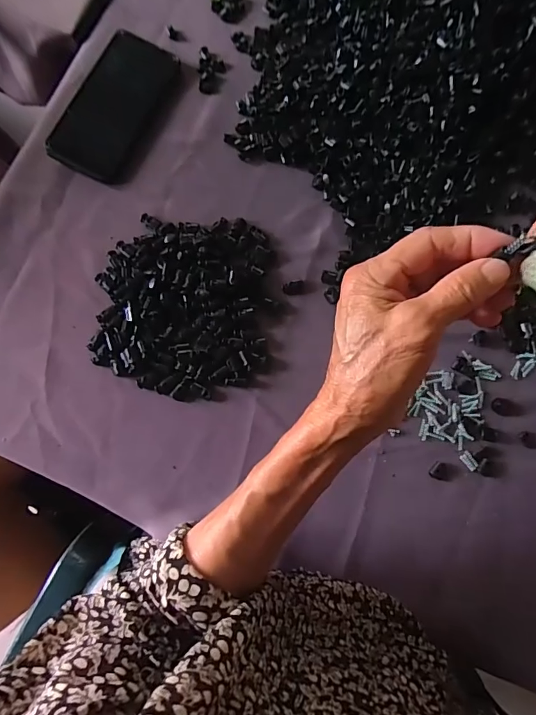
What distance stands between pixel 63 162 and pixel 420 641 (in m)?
0.544

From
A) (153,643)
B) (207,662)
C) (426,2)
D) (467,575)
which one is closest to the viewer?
(207,662)

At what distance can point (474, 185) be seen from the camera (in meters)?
0.425

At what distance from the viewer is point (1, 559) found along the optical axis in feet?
2.545

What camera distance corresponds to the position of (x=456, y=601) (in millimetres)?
368

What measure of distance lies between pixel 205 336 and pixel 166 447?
0.108m

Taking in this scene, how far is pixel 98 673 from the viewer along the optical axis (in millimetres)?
220

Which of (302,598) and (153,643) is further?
(302,598)

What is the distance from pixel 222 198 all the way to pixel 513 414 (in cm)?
35.1

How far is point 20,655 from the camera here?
237 mm

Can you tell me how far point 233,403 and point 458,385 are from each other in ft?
0.693

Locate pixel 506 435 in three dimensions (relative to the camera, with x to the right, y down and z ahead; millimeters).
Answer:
(221, 72, 395)

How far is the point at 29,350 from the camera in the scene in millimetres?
405

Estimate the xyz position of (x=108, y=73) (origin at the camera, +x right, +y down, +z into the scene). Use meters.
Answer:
(-0.165, -0.293, 0.441)

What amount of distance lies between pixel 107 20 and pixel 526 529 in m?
0.664

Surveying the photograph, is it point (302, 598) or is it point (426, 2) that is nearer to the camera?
point (302, 598)

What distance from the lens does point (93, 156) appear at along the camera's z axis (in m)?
0.434

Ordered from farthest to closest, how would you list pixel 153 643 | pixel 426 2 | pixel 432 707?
1. pixel 426 2
2. pixel 432 707
3. pixel 153 643

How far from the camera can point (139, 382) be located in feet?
1.297

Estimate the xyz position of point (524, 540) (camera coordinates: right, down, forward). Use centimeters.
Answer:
(22.6, 16.1, 37.7)

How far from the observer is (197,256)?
0.407 m

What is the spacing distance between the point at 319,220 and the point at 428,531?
0.312 m

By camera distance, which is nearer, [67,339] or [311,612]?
[311,612]
